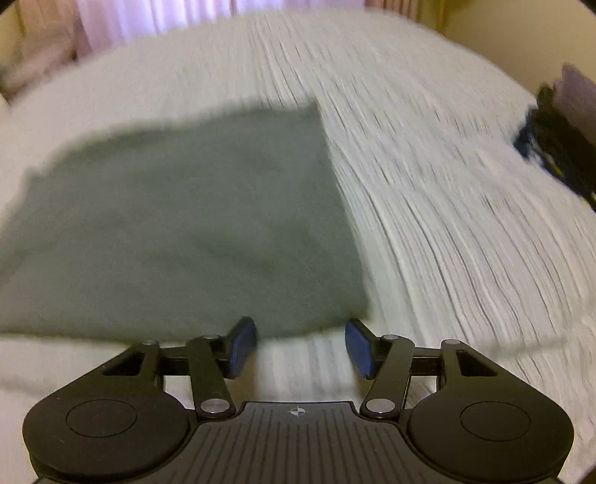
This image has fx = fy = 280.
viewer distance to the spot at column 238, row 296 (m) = 0.136
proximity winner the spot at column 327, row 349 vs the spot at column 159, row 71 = spot at column 327, row 349
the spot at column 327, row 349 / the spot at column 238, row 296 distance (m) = 0.054
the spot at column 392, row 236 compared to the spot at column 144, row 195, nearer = spot at column 392, row 236
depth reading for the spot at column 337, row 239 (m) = 0.179
